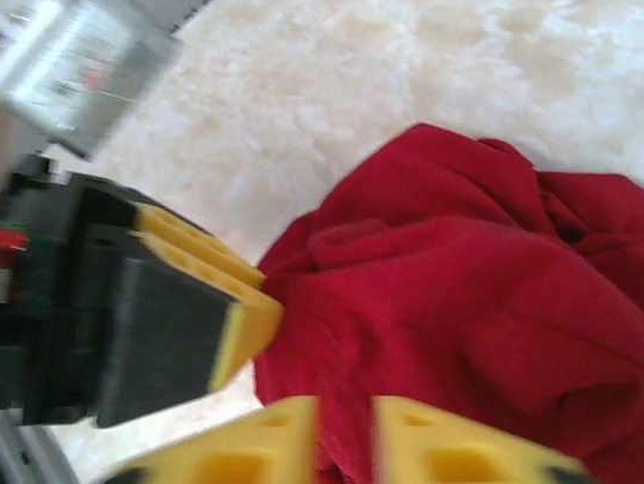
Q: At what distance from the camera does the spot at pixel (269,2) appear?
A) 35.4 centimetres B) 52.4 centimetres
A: B)
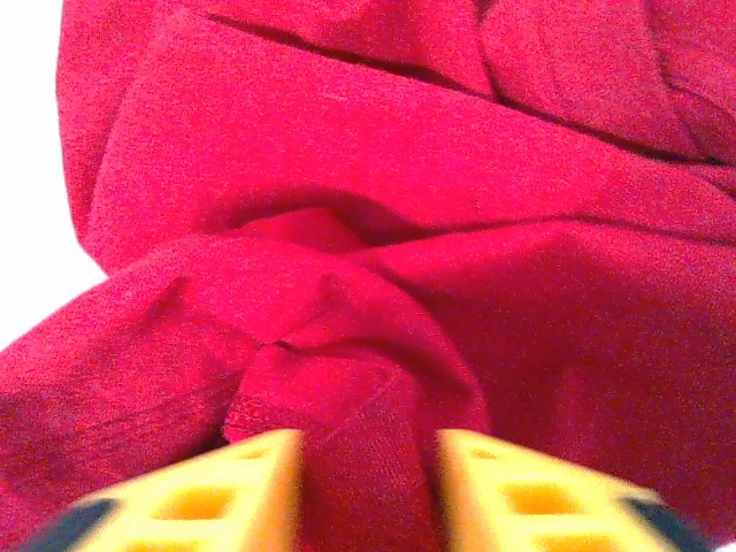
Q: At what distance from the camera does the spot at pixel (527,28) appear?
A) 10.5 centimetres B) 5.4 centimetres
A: A)
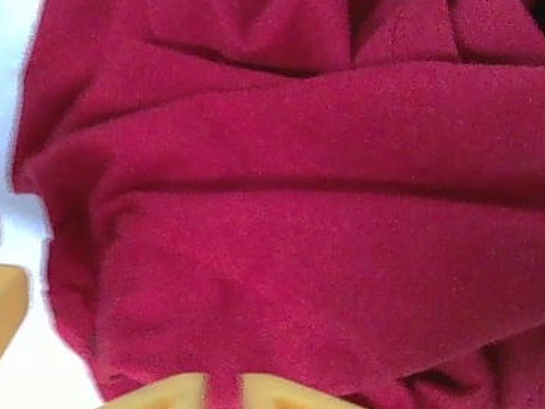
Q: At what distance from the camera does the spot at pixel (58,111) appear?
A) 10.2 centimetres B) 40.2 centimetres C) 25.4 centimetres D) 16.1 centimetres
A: C)
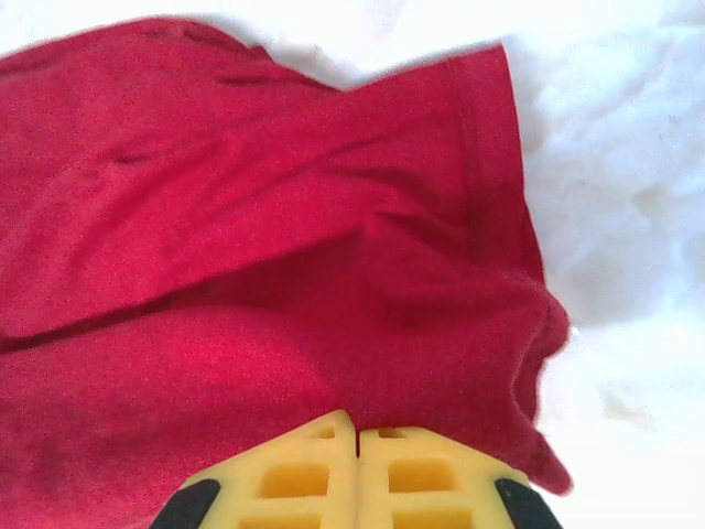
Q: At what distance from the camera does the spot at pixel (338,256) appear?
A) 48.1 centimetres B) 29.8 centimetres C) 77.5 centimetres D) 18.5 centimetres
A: D)
